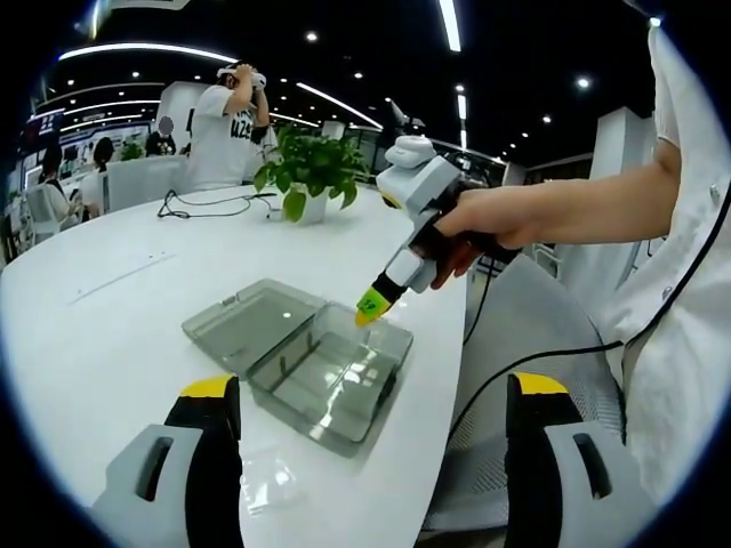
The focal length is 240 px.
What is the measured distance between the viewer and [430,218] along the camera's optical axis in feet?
0.65

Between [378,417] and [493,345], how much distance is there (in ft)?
0.62

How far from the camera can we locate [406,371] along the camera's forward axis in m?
0.28

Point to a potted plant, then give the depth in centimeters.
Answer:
(310, 171), 61.3 centimeters

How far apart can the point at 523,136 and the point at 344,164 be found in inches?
203.58

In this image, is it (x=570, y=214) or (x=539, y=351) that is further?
(x=539, y=351)

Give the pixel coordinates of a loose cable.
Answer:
(213, 207)

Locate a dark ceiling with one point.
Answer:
(343, 51)

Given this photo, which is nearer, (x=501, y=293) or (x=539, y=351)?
(x=539, y=351)

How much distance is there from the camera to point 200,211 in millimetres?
646

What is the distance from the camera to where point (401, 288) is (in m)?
0.21

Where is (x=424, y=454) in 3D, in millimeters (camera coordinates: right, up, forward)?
(52, -176, 180)

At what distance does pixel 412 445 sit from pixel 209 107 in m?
1.32

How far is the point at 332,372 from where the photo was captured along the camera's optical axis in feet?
0.84

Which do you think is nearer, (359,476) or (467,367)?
(359,476)

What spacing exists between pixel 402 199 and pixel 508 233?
0.343ft

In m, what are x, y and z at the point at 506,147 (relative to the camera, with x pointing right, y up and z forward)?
(3.192, 2.942, 4.438)

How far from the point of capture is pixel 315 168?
61.1 centimetres

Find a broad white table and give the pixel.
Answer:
[93, 308]

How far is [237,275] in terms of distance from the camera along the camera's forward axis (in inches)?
15.12

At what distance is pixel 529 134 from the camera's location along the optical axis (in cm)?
350.0

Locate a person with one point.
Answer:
(229,125)
